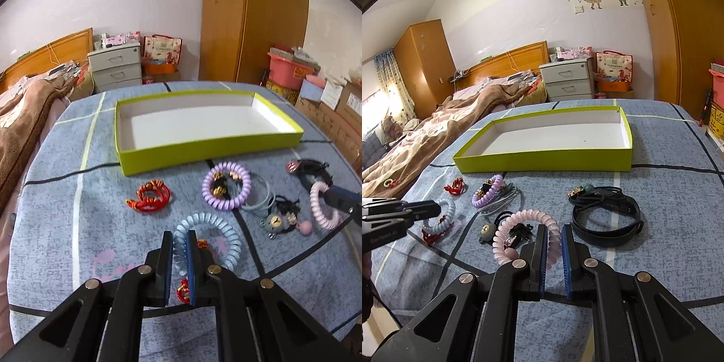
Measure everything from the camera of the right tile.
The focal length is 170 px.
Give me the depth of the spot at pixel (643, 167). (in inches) I'd say 7.3 in.
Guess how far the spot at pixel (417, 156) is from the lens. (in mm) Maybe 609 mm.
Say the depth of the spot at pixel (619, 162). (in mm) About 183 mm.
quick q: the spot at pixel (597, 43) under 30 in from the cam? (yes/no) no
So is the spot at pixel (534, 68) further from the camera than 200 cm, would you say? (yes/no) no
